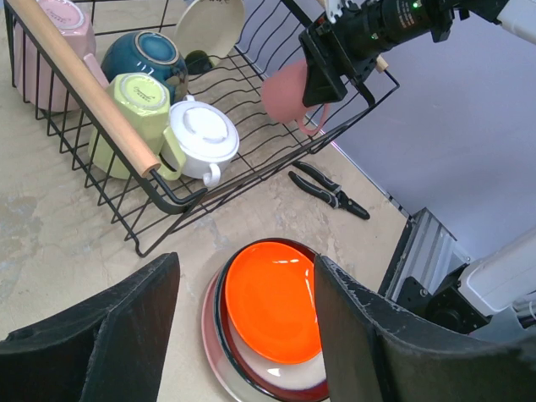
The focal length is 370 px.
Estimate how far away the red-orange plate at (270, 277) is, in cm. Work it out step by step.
Physical size ≈ 14.5 cm
Edge pixels: (265, 242), (276, 361)
Size in the image = sqrt((276 - 265)^2 + (361 - 242)^2) = 120 px
Distance = focal length * physical size / size in the image = 370 * 14.5 / 120 = 44.7 cm
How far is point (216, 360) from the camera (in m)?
0.407
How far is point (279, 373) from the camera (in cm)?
41.0
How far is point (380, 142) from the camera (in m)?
0.760
